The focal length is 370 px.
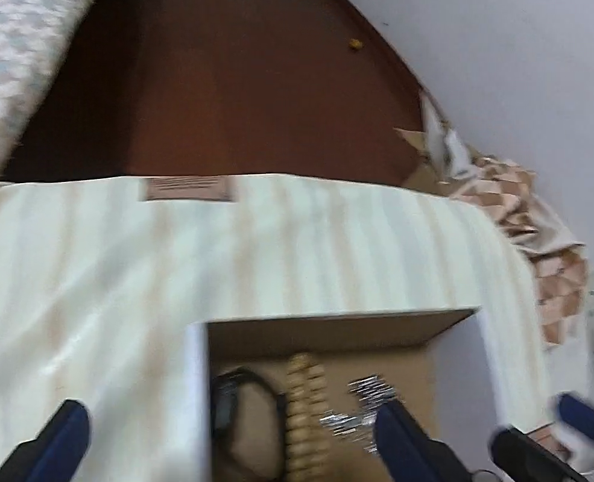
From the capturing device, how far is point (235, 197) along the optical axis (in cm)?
30.0

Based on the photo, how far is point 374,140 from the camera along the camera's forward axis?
3.696ft

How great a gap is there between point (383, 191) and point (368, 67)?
1.270 m

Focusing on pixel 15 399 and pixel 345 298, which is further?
pixel 345 298

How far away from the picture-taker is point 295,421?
21.0cm

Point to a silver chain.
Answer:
(366,407)

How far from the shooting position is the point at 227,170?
924 millimetres

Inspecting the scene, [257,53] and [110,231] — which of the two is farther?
[257,53]

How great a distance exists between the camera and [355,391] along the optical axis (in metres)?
0.237

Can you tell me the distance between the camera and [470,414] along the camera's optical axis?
8.23 inches

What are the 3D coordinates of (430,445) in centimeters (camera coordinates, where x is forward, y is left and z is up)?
(8.3, -3.8, -5.2)

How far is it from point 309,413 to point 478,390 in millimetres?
113

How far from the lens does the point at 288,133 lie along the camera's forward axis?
1.049 metres

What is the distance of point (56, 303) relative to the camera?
0.216m

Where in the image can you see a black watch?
[234, 419]

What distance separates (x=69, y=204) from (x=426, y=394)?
1.058ft

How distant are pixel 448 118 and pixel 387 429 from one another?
4.135 feet

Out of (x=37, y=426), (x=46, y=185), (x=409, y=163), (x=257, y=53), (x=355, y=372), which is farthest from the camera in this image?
(x=257, y=53)

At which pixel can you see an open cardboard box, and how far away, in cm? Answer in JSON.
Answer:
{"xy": [481, 359], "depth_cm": 20.6}

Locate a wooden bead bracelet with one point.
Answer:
(306,425)

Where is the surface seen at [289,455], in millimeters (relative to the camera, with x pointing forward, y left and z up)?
(198, 1, -129)
